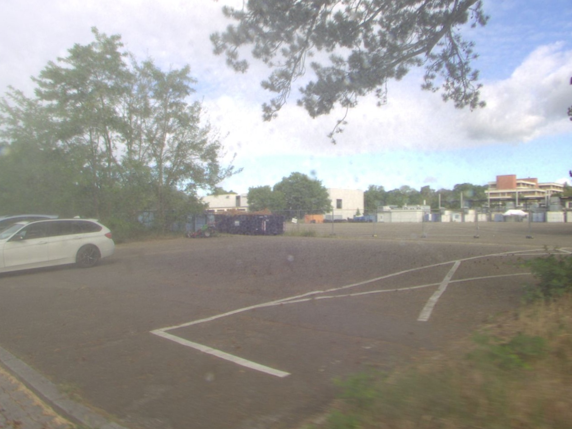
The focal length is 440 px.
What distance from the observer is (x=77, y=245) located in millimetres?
12604

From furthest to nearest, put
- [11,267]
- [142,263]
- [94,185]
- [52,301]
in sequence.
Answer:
[94,185] → [142,263] → [11,267] → [52,301]

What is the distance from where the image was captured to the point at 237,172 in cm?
2532

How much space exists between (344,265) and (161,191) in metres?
16.9

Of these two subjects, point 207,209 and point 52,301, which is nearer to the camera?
point 52,301

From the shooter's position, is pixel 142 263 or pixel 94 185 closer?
pixel 142 263

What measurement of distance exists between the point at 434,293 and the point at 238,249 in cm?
1052

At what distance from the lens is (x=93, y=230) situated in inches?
515

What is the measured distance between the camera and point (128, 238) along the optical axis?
79.4 ft

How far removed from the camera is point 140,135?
78.4 ft

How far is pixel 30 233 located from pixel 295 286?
884 cm

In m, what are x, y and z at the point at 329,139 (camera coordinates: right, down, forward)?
(1.11, -1.83, 11.25)

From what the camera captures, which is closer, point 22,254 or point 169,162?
point 22,254

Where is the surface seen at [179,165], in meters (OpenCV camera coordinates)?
(-6.50, -2.83, 26.73)

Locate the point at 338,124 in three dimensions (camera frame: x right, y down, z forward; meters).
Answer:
(1.30, -2.15, 11.07)

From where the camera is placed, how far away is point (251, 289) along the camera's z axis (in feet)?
29.4

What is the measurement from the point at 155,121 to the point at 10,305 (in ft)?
54.0

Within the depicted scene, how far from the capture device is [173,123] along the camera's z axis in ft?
89.7

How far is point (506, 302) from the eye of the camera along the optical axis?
709 cm

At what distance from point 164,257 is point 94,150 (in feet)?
25.7

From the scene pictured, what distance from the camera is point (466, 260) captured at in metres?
12.8

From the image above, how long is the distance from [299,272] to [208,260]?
157 inches

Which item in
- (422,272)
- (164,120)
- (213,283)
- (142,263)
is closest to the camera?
(213,283)
